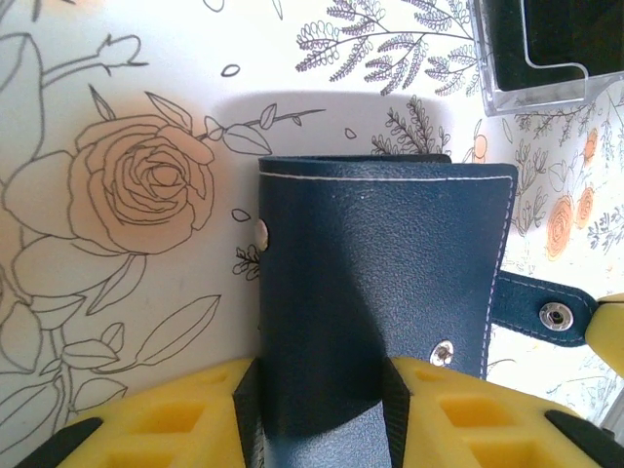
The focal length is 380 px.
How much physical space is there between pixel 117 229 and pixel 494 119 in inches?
5.46

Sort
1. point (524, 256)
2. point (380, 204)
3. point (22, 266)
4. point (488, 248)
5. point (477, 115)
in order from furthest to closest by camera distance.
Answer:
point (524, 256), point (477, 115), point (488, 248), point (380, 204), point (22, 266)

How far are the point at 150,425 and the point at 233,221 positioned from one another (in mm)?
42

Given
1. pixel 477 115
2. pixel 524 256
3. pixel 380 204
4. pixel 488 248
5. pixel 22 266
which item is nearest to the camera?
pixel 22 266

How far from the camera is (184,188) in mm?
75

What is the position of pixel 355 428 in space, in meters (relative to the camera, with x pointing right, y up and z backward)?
(0.010, -0.048, -0.094)

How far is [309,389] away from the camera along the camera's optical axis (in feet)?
0.281

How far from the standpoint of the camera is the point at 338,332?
0.277 feet

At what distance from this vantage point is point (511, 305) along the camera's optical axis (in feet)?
0.424

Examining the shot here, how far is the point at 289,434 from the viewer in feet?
0.292

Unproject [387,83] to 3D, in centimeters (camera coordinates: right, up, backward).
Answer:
(2.0, 4.2, -10.6)

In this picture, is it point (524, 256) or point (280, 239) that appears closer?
point (280, 239)

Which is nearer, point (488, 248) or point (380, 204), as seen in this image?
point (380, 204)

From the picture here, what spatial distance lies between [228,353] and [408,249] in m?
0.049

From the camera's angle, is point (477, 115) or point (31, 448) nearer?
point (31, 448)

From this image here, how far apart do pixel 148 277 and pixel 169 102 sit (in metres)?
0.034

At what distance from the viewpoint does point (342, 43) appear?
3.69 inches

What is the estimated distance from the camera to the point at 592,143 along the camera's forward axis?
22.5cm

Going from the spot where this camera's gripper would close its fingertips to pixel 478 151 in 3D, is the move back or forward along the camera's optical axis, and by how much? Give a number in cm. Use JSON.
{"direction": "forward", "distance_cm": 5.0}

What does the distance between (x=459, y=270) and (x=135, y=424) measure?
0.082 meters

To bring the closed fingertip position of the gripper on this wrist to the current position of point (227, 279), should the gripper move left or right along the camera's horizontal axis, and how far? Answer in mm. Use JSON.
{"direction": "left", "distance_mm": 21}

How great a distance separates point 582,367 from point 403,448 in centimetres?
31.1

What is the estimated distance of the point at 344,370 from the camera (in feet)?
0.288

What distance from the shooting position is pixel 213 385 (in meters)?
0.075

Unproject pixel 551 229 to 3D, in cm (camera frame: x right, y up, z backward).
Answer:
(13.0, 0.3, -20.7)

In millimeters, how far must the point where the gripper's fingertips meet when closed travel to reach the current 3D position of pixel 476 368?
53

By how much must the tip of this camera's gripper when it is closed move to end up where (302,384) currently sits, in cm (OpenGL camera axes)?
(-0.5, 0.0, 0.8)
